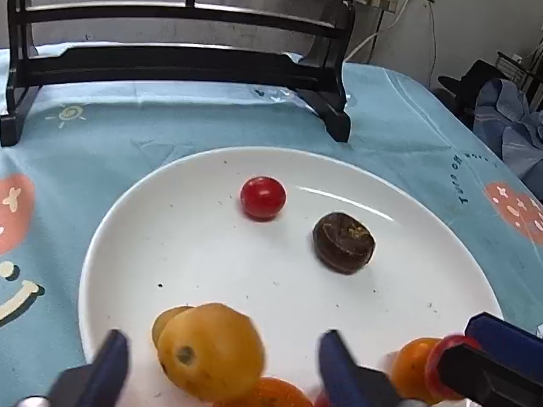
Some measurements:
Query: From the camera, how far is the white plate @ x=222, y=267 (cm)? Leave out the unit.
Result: 22.4
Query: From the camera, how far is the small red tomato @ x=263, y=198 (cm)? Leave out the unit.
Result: 24.5
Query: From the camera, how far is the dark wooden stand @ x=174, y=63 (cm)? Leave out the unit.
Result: 35.4
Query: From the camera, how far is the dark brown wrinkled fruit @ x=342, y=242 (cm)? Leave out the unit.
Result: 22.6
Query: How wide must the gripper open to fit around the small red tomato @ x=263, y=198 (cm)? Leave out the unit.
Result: 3.2
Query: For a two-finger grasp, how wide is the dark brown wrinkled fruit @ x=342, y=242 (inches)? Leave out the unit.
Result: 1.7
